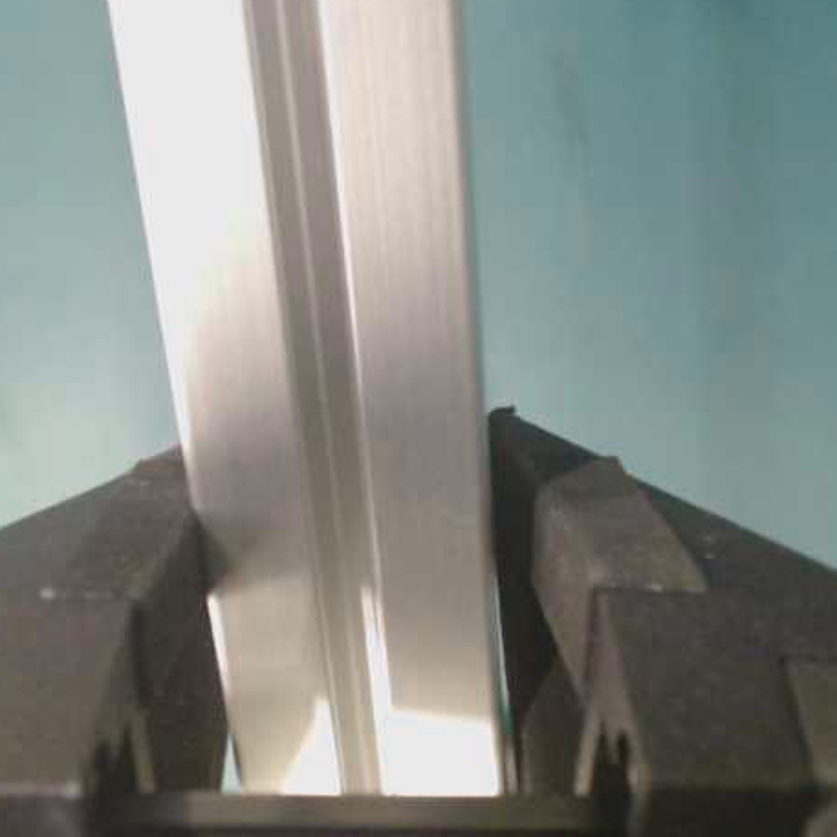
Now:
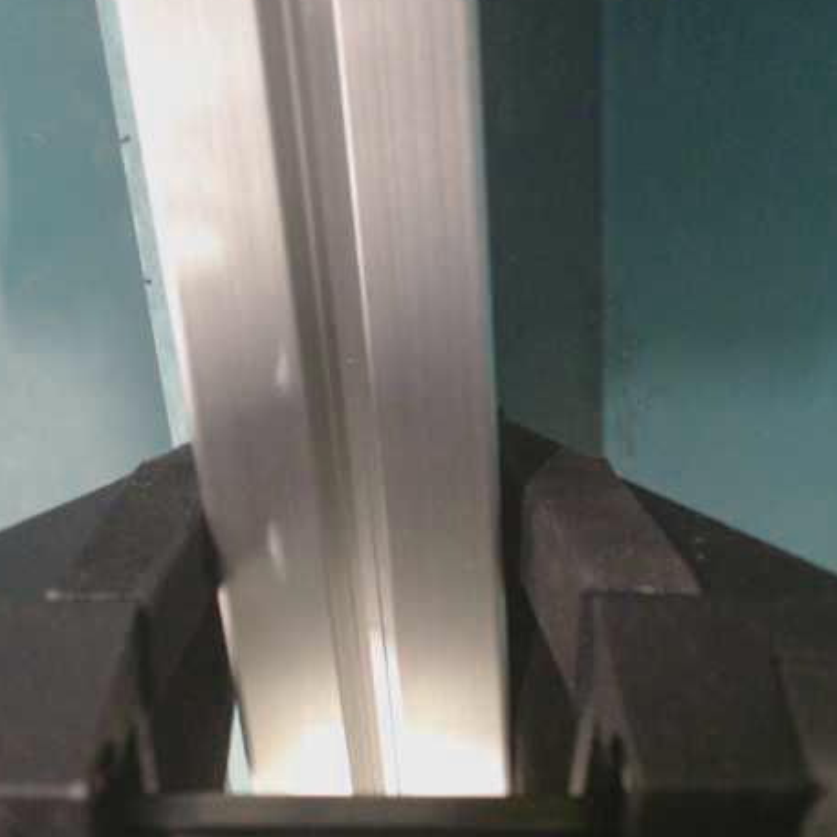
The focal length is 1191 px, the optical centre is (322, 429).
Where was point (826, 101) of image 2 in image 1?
out of view
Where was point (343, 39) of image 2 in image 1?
out of view
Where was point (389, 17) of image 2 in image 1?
out of view
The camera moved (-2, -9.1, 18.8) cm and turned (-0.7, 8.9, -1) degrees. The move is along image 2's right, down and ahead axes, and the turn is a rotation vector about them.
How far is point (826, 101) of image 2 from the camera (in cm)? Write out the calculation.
Same point in image 1: out of view, so can't triangulate
Depth ≈ 15.7 cm
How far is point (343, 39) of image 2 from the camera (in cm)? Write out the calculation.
Same point in image 1: out of view, so can't triangulate
Depth ≈ 10.0 cm
